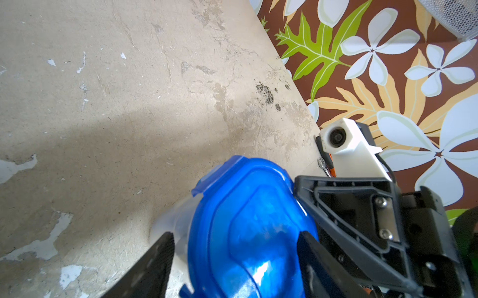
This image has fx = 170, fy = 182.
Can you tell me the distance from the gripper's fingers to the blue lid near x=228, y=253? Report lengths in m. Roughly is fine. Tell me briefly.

About 0.02 m from the blue lid.

